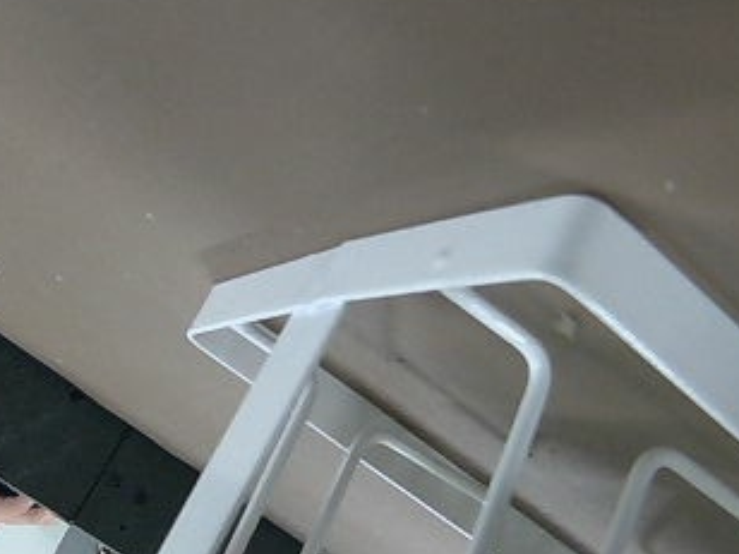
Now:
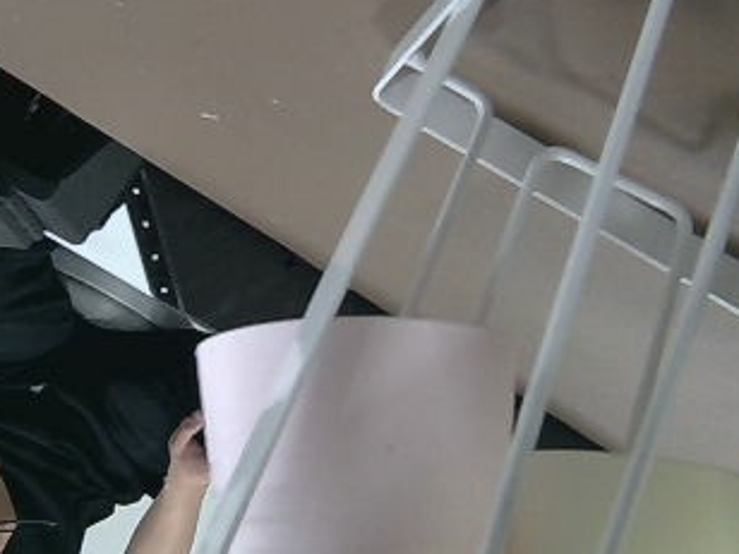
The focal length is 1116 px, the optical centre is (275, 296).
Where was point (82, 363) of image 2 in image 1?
out of view
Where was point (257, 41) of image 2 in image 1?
[42, 232]
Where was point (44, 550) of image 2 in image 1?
out of view
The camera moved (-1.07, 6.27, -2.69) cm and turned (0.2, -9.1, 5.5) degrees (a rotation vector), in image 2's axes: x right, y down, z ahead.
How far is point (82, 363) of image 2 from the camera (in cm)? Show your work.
Same point in image 1: out of view, so can't triangulate
Estimated depth ≈ 151.4 cm
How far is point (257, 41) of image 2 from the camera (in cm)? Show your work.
Same point in image 1: (42, 232)
Lens distortion: small
Corrected for the turn = (42, 232) rotated by (-0.2, 9.1, -5.5) degrees = (218, 251)
Disparity in y = 251 − 41 = 210 px
Pixels from centre = 251 − 296 = -45 px
Depth = (focal length × move down − pixels from centre × move ahead) / disparity = (1116 × 6.27 − (-45) × (-2.69)) / 210 = (6997.32 − 121.05) / 210 = 6876.27 / 210 = 32.7 cm
